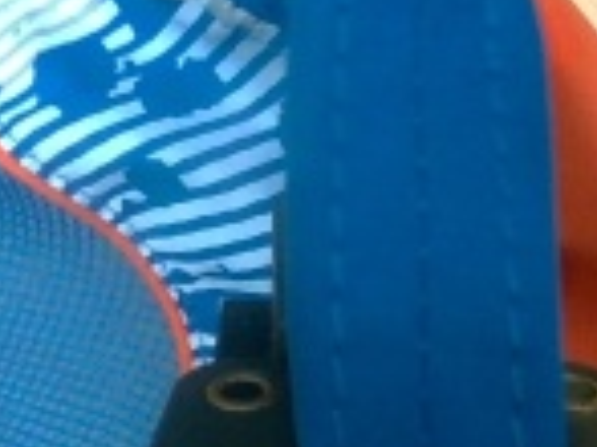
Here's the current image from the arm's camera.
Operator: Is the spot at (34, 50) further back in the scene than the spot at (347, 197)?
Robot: Yep
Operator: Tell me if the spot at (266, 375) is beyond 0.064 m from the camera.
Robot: Yep
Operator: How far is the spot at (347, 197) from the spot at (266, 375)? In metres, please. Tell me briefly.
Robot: ~0.020 m
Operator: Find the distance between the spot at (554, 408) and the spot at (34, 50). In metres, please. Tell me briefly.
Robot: 0.125 m
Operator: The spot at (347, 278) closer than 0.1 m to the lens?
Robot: Yep
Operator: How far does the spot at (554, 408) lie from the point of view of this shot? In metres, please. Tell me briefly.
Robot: Depth: 0.071 m.
